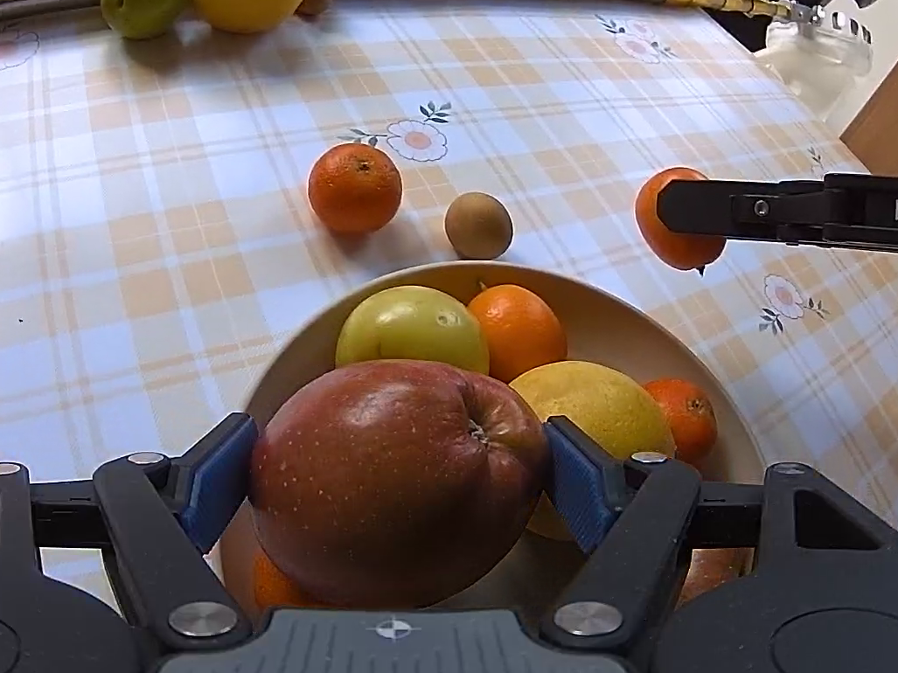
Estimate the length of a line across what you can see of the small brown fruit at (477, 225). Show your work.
Physical size ≈ 2.8 cm
Opposite edges: (444, 225), (511, 225)
Size in pixels = 511 - 444 = 67 px
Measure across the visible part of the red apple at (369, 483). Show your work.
Physical size ≈ 5.7 cm
Opposite edges: (249, 483), (542, 483)
Size in pixels = 542 - 249 = 293 px
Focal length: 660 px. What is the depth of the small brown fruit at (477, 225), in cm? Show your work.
Depth = focal length * physical size / size in pixels = 660 * 2.8 / 67 = 27.6 cm
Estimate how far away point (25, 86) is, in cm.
28.1
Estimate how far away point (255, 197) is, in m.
0.272
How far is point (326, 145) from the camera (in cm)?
30.3
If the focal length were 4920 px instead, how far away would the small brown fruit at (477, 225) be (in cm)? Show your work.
Depth = focal length * physical size / size in pixels = 4920 * 2.8 / 67 = 205.6 cm
